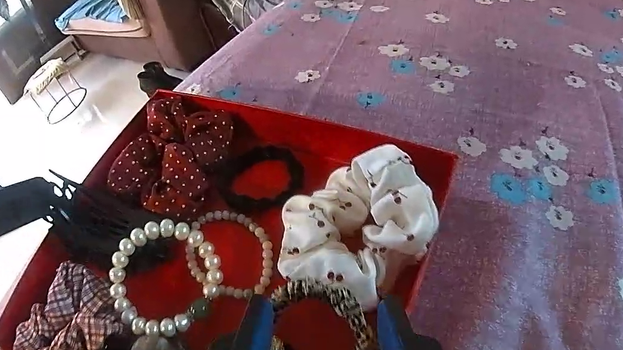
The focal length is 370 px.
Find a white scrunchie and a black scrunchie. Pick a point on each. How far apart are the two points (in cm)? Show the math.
White scrunchie: pixel (381, 186), depth ≈ 17.9 cm
Black scrunchie: pixel (233, 167), depth ≈ 24.8 cm
Gap across the image ≈ 9.1 cm
Depth gap = 24.8 - 17.9 = 6.9 cm
Straight-line distance = √(gap across the image² + depth gap²) = √(9.1² + 6.9²) = 11.4 cm
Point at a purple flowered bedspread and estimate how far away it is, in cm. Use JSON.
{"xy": [622, 243], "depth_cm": 18.2}
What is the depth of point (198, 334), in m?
0.190
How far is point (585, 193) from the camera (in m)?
0.206
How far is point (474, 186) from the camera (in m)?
0.224
